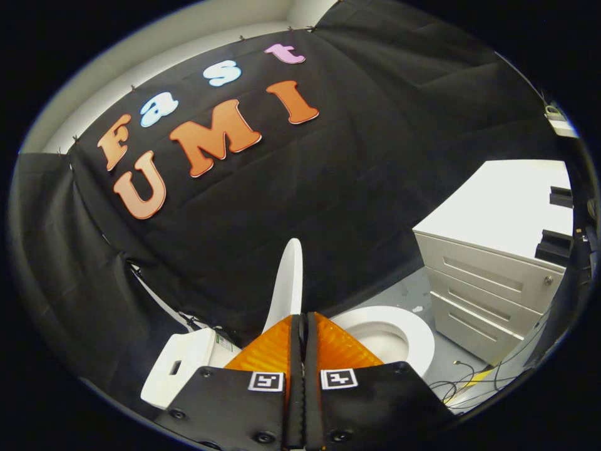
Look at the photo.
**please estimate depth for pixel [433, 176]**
about 1038 millimeters

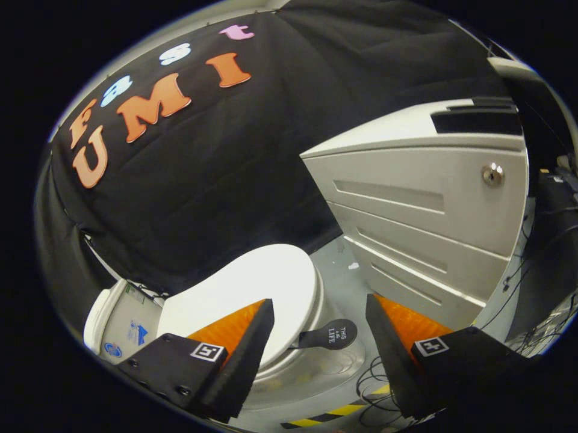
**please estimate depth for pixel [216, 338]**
about 87 millimeters

